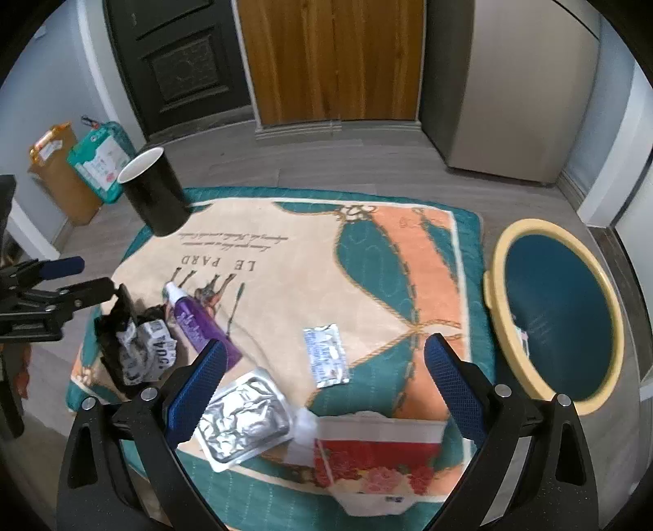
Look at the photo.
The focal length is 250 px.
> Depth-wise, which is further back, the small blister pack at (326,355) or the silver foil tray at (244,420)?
The small blister pack
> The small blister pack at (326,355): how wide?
~3.3 cm
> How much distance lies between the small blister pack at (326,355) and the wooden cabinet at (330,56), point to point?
~85.7 cm
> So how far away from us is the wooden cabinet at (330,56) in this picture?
~59.8 cm
